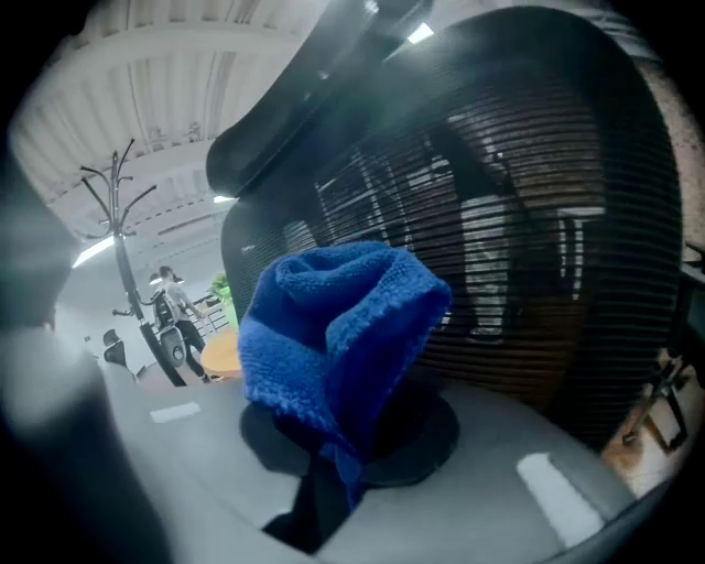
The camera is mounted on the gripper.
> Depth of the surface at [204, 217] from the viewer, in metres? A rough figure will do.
Its depth is about 2.98 m.
